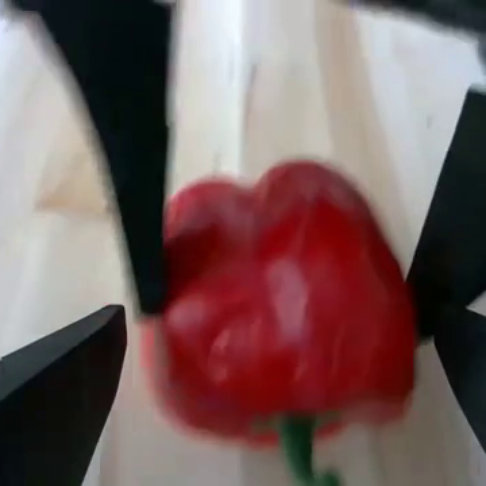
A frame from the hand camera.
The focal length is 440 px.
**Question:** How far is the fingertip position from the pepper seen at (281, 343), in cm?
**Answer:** About 1.1 cm from the pepper seen at (281, 343).

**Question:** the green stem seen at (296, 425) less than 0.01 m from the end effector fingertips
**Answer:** no

